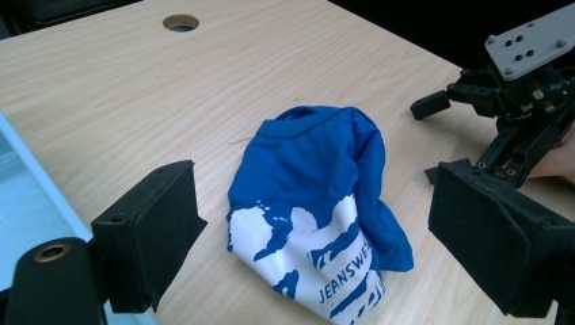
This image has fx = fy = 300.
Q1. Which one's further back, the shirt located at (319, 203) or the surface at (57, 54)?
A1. the surface at (57, 54)

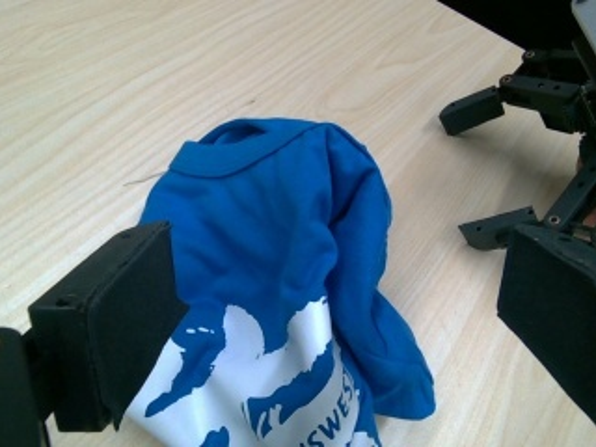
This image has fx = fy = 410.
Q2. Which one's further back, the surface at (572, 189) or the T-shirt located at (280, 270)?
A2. the surface at (572, 189)

